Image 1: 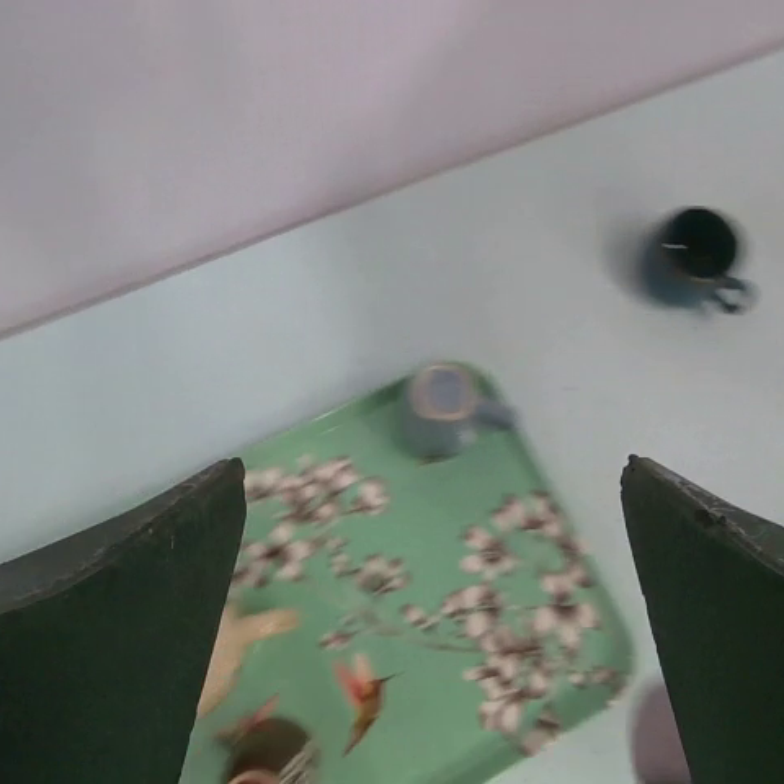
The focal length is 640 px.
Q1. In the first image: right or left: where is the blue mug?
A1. right

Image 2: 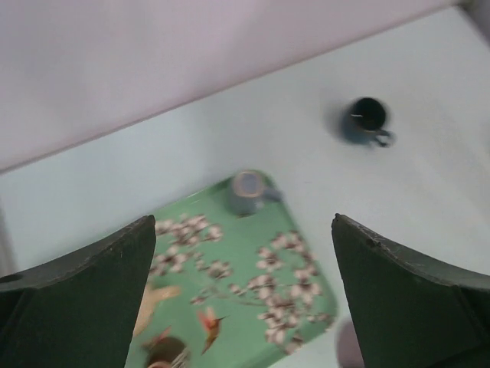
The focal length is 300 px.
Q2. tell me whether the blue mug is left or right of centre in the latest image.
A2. right

